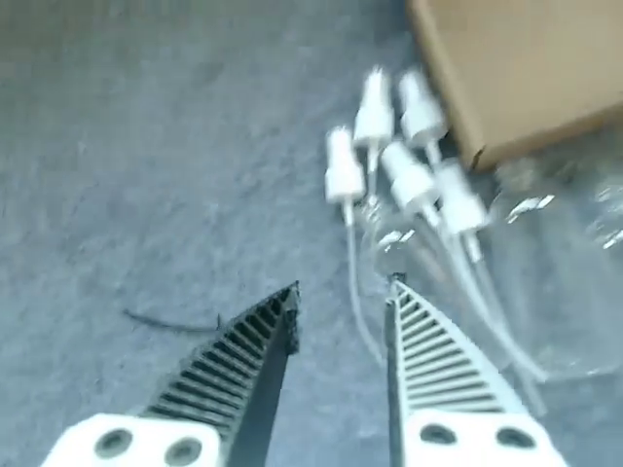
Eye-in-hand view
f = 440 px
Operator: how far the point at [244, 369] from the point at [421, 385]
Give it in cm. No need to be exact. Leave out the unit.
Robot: 4
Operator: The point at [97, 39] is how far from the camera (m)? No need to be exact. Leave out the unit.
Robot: 0.34
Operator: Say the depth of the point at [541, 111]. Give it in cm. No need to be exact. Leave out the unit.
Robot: 25
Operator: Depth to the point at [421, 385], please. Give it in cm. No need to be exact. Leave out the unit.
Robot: 9
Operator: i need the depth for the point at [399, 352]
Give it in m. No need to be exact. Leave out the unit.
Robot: 0.10
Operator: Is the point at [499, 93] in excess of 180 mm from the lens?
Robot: yep
